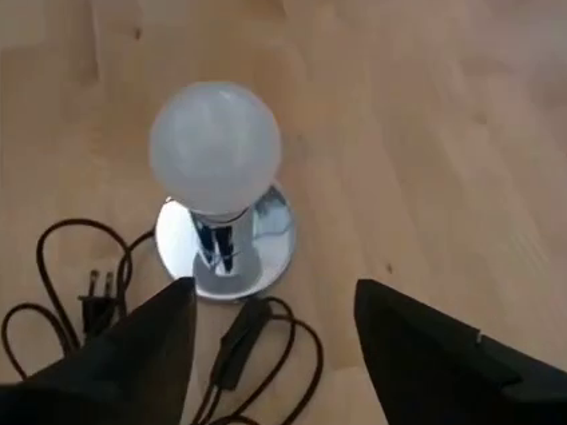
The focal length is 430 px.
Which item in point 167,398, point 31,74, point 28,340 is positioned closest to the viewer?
point 167,398

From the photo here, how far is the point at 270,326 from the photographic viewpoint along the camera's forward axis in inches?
11.37

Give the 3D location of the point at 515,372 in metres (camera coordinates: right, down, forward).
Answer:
(0.032, 0.023, 0.065)

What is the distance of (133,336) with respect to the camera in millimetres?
69

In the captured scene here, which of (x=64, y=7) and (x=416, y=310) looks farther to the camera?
(x=64, y=7)

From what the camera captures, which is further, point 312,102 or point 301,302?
point 312,102

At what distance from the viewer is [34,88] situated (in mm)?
344

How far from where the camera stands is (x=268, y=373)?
27.8 centimetres

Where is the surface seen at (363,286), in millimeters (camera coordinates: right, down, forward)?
(18, 17, 104)

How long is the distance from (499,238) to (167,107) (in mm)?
257

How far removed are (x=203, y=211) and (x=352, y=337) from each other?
0.153 m

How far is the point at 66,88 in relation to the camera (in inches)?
13.65

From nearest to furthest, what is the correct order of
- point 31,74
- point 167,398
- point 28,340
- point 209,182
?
1. point 167,398
2. point 209,182
3. point 28,340
4. point 31,74

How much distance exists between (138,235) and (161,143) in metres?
0.145

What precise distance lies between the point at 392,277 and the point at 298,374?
0.304 feet

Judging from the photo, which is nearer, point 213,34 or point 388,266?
point 388,266

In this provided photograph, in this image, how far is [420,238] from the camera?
1.053 ft

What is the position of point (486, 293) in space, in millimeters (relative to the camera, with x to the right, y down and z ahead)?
(136, 55, 310)

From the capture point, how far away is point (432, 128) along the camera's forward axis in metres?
0.356

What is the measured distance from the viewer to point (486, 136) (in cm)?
35.7

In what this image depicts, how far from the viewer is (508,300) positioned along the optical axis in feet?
1.015

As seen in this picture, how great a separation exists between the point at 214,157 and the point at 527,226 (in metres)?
0.256

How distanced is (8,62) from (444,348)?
415 millimetres
